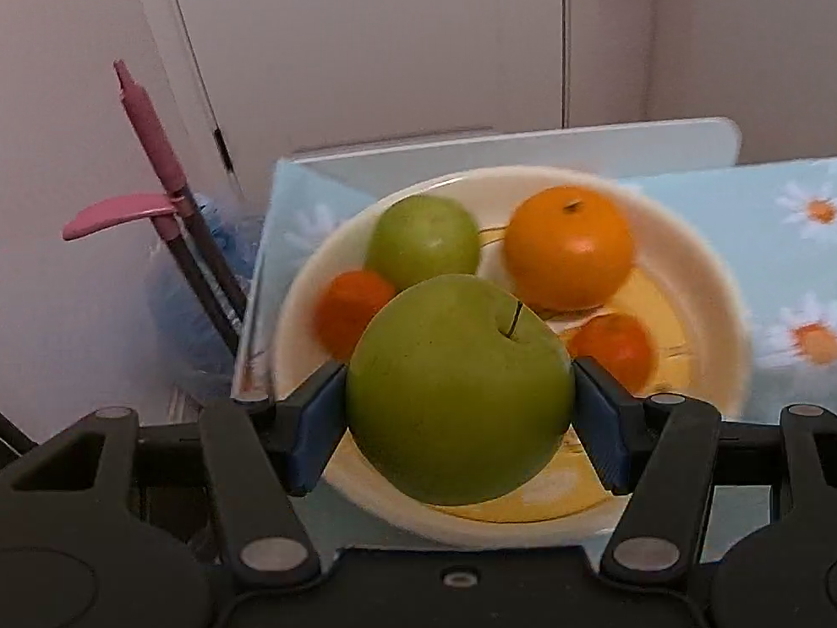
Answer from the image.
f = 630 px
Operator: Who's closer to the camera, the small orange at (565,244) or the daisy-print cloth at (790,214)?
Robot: small orange
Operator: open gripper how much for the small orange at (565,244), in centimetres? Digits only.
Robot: 6.0
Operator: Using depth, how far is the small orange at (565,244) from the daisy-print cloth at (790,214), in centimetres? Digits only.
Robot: 16.9
